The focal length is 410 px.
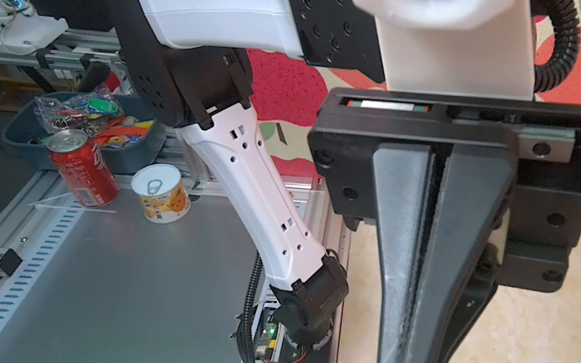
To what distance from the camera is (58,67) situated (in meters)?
1.221

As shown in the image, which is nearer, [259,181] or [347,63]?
[347,63]

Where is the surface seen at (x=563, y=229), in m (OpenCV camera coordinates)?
(0.101, 0.016, 0.132)

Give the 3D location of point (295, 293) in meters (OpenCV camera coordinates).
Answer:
(0.008, 0.122, 0.480)

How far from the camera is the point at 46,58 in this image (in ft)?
4.034

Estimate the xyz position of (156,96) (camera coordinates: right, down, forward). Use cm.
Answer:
(-11.0, -6.7, 42.0)

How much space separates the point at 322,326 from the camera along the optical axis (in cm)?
56.6

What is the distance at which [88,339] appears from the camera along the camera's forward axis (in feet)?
2.128

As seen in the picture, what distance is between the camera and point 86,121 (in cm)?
94.0

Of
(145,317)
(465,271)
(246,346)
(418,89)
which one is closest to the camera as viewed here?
(465,271)

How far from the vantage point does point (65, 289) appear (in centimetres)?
71.6

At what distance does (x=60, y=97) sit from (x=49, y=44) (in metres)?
0.331

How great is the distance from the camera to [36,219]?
0.830 meters

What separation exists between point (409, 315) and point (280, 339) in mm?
510

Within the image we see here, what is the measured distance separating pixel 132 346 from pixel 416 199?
23.86 inches

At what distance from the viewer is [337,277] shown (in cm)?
51.3

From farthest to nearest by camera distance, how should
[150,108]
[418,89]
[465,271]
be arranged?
[150,108]
[418,89]
[465,271]

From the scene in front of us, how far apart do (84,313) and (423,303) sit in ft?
2.215

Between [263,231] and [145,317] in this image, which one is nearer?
[263,231]

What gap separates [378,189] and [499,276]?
7.0cm

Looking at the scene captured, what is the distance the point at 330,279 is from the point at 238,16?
1.003ft

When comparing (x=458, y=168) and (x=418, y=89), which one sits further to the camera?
(x=418, y=89)

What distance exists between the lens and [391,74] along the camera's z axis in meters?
0.146
